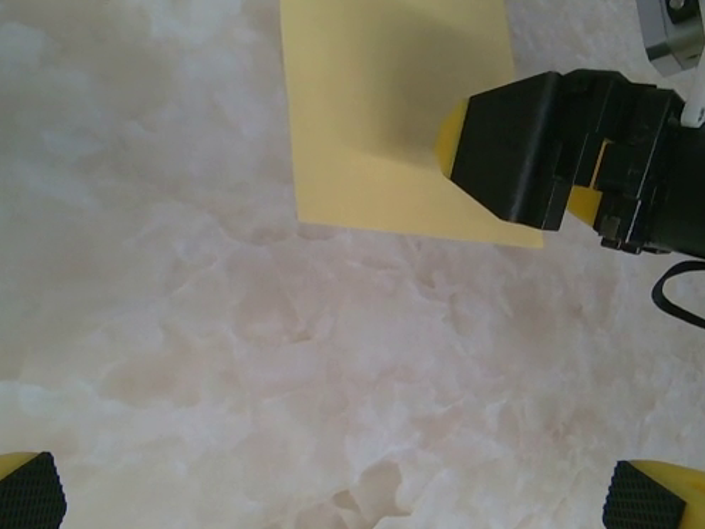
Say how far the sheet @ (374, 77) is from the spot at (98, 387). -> Approximately 20.5cm.
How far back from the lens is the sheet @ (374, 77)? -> Approximately 29.6cm.
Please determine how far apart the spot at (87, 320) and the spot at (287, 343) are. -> Approximately 7.9cm.
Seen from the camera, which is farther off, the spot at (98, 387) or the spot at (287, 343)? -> The spot at (287, 343).
